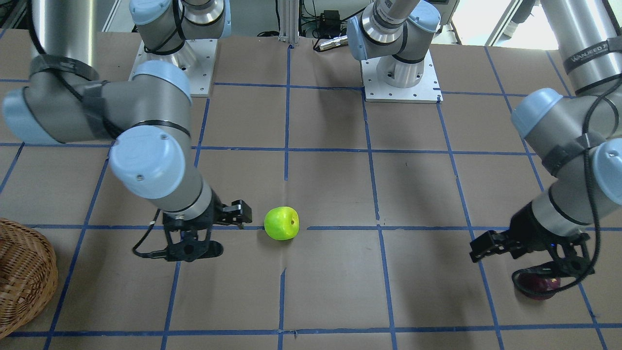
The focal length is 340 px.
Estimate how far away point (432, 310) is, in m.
0.77
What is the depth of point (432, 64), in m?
1.16
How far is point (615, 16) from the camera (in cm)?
51.4
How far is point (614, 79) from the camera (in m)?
0.50
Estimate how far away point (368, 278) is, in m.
0.80
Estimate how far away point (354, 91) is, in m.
1.09
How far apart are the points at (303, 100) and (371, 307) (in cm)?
63.6
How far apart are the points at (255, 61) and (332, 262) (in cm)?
72.4
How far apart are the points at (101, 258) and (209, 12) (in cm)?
66.8
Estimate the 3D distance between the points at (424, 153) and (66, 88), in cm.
84.9
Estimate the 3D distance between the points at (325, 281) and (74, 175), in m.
0.72
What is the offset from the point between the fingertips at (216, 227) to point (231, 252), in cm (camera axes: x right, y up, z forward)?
-0.3, -8.0, 13.6
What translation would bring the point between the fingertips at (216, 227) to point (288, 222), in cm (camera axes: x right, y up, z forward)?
13.5, -0.4, 11.1
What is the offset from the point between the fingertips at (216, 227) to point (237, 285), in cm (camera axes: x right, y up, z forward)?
2.0, -14.7, 9.9
